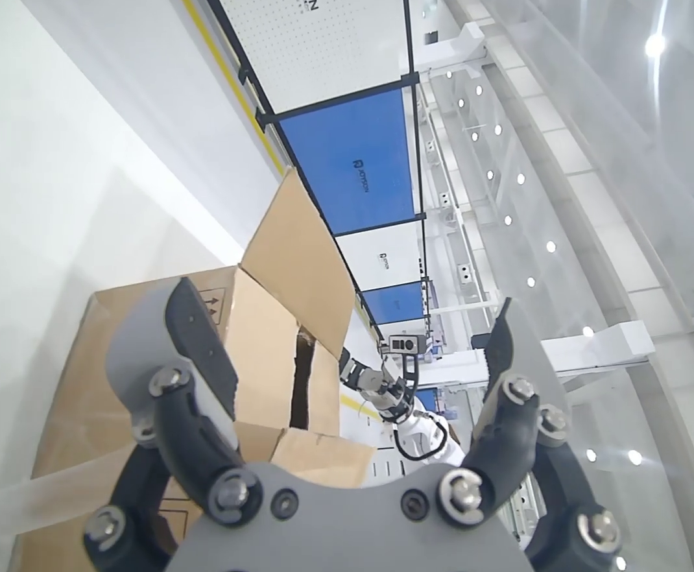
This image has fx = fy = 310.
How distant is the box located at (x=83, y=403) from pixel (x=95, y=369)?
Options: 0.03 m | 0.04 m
0.03 m

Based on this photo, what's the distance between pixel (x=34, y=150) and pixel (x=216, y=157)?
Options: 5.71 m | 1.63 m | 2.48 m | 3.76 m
1.63 m

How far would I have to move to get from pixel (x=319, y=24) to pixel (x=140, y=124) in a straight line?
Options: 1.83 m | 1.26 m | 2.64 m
1.26 m

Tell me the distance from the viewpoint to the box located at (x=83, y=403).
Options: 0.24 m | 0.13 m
0.24 m

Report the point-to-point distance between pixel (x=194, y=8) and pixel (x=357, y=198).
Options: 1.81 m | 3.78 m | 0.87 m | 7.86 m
1.81 m

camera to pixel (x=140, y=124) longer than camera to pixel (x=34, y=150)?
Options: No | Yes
Yes

